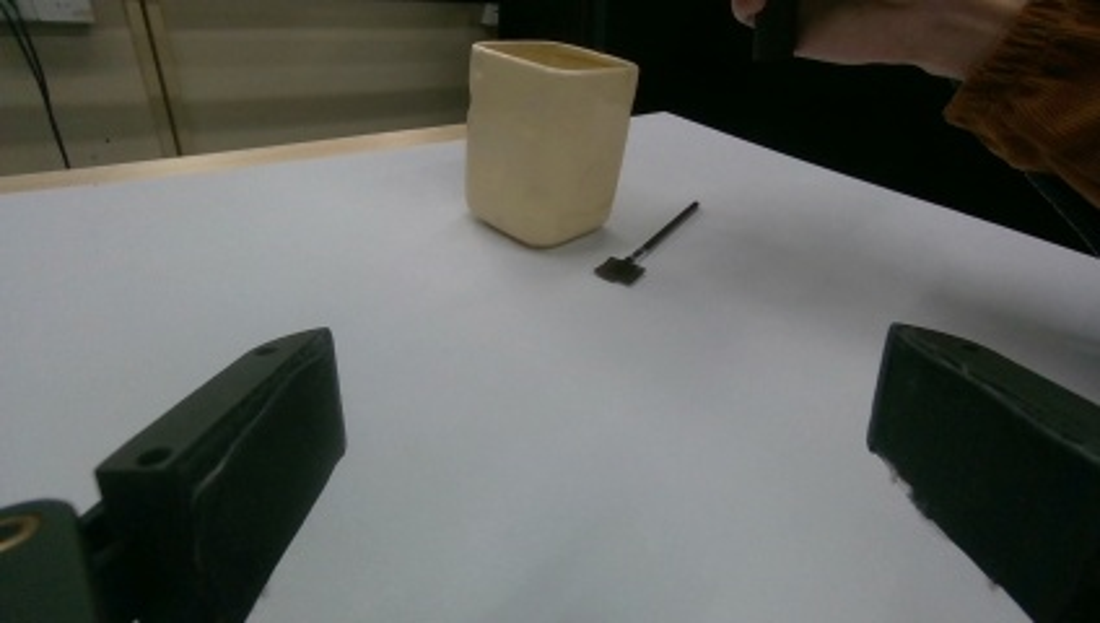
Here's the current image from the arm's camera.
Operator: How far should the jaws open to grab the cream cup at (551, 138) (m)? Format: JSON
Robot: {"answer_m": 0.098}
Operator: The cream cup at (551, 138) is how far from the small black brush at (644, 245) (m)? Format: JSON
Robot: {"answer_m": 0.104}
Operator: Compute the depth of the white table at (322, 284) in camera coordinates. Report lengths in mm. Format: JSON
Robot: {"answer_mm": 300}
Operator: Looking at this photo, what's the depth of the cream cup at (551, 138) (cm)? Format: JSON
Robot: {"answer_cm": 31.8}
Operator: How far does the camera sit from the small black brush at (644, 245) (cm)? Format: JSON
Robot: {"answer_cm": 38.1}
